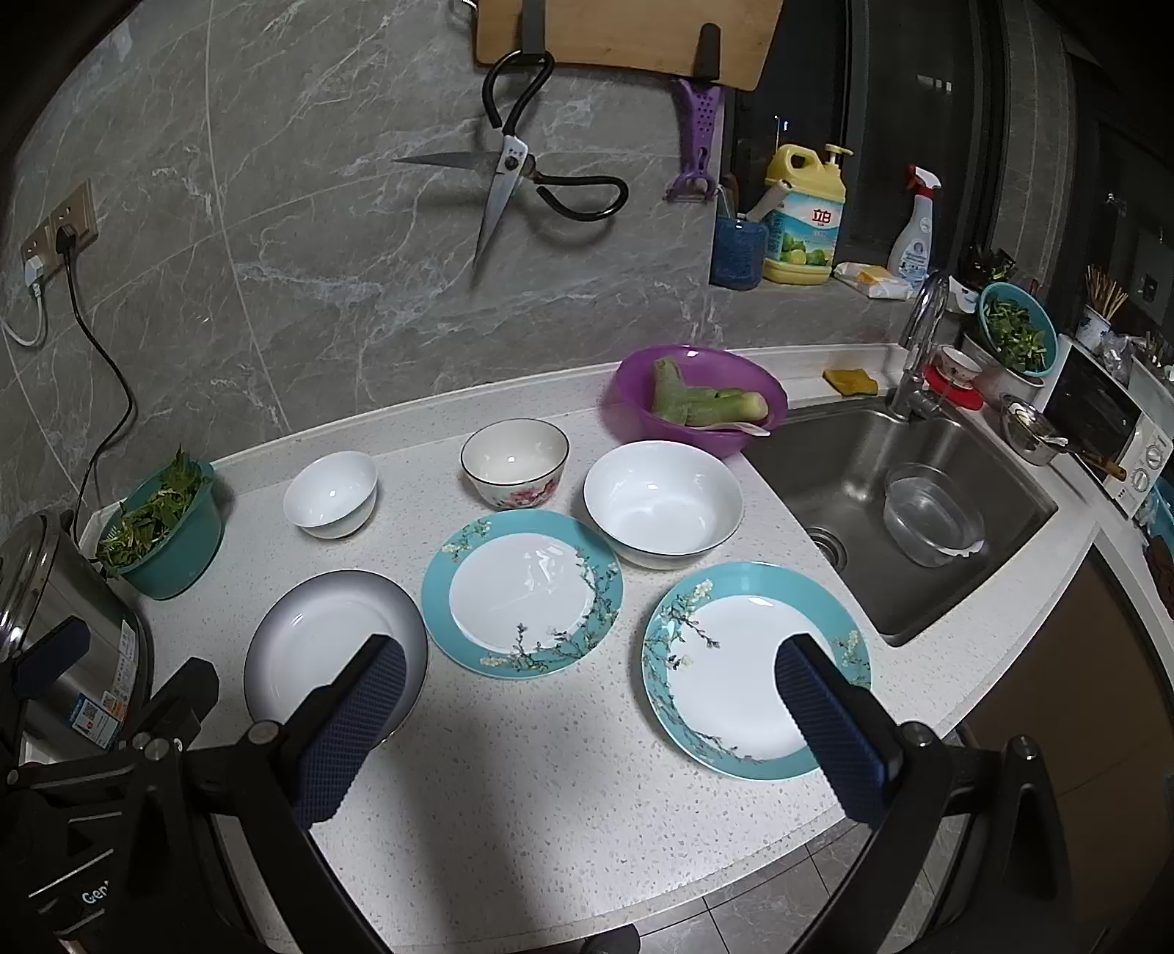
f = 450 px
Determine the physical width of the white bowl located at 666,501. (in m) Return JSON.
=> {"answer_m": 0.150}
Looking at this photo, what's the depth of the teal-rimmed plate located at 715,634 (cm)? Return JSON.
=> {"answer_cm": 37.4}
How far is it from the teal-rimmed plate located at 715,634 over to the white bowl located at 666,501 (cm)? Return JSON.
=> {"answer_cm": 17.1}
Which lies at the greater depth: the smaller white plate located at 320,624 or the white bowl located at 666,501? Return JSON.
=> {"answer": "white bowl"}
